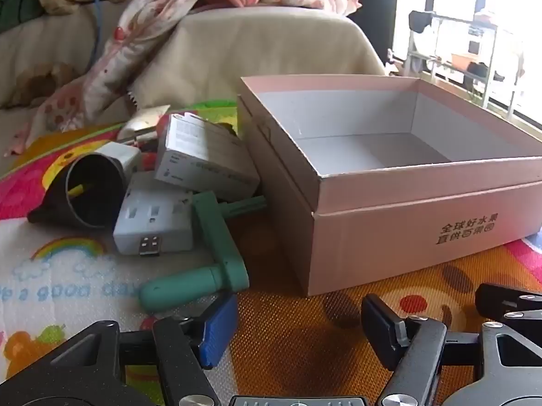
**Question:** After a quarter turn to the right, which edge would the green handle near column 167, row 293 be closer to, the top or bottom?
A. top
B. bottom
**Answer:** A. top

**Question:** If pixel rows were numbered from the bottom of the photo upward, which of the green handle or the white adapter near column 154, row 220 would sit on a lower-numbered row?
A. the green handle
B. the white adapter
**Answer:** A. the green handle

